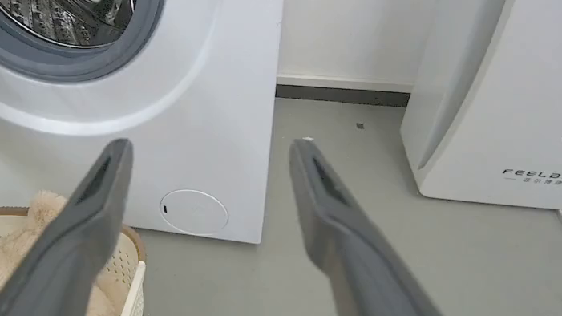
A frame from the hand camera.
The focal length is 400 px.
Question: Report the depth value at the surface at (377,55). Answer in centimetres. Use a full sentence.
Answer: Looking through the camera, the surface at (377,55) is about 99.1 cm away.

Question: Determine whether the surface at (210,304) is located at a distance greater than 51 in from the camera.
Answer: no

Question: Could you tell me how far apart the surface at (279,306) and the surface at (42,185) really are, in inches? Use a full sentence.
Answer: The distance from the surface at (279,306) to the surface at (42,185) is 17.2 in.

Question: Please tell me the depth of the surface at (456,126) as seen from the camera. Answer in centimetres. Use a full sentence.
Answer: Relative to the camera, the surface at (456,126) sits at a depth of 71.4 cm.

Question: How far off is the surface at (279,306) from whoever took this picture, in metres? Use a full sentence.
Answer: The surface at (279,306) sits 0.635 m from the camera.

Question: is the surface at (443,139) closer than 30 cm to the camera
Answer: no

